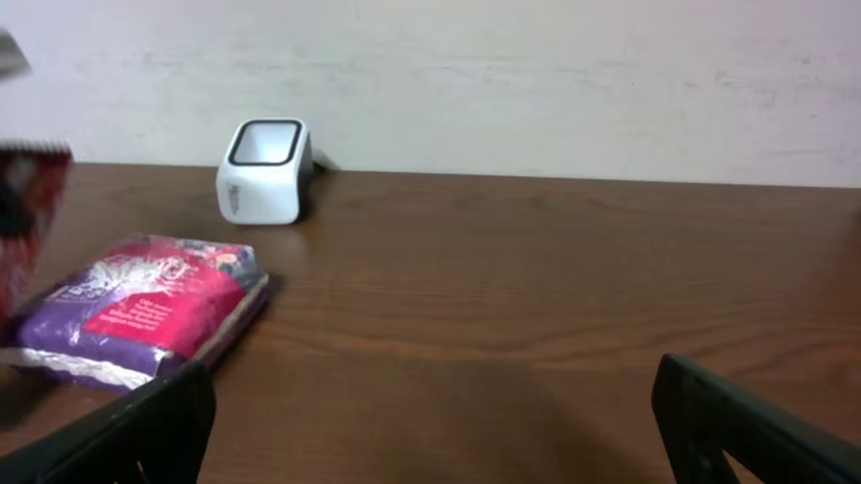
> How far away from the viewer does the white barcode scanner @ (267, 166) sit? [centimeters] Return JSON.
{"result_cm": 46.0}
> Quick one: is the white barcode scanner @ (267, 166) leftward of the tool tip? Return JSON.
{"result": true}
